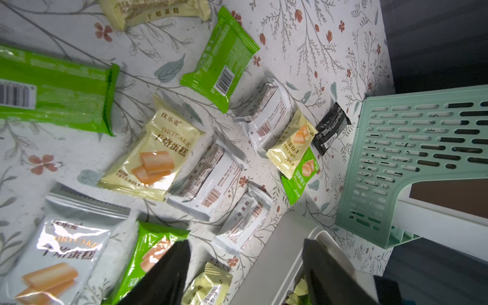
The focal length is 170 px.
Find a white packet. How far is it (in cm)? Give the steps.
Position in the image: (248, 216)
Edges: (231, 213), (257, 229)
Apparent size = √((257 - 231)² + (229 - 213)²) = 31 px
Physical size ≈ 4.0 cm
Depth = focal length · physical size / apparent size = 170 · 4.0 / 31 = 21.9 cm
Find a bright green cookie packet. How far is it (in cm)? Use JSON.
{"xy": [307, 167], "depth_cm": 27.0}
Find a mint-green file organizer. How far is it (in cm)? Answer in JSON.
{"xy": [421, 138], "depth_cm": 28.3}
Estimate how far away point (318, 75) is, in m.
0.278
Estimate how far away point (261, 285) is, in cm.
23.0
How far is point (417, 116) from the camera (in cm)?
29.0
